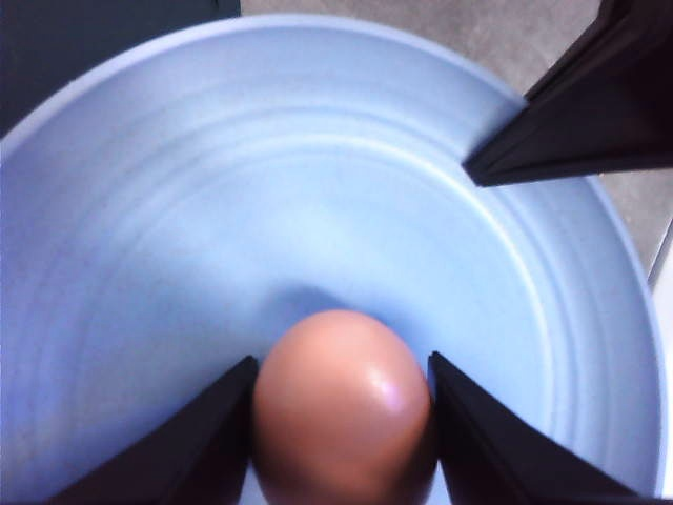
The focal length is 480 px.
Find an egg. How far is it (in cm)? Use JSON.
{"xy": [344, 431], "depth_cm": 9.3}
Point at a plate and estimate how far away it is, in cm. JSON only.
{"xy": [250, 174], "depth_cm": 13.3}
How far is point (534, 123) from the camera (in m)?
0.122
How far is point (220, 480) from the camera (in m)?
0.092
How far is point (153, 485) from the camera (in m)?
0.070
